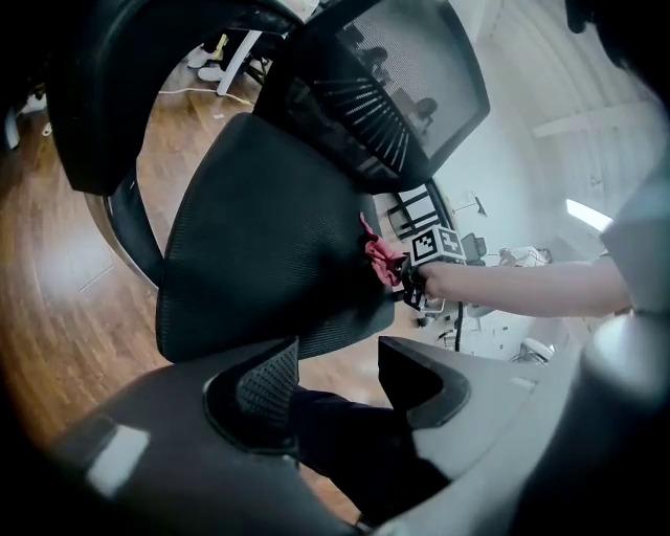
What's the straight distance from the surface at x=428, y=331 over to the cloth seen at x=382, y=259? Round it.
230 cm
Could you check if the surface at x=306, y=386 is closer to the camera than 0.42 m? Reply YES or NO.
NO
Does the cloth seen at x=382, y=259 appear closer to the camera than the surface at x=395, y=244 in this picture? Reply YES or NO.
YES
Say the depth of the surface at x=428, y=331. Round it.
202 cm
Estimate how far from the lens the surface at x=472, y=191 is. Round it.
186 cm
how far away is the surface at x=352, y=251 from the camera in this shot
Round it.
34 cm
